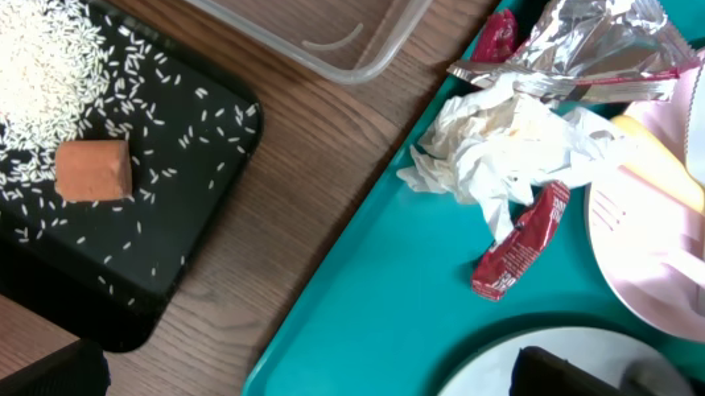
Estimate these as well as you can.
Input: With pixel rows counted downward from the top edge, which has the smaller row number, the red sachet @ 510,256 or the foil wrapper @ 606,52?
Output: The foil wrapper.
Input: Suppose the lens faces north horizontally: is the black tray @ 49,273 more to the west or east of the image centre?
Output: West.
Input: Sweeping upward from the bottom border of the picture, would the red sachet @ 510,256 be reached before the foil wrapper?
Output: Yes.
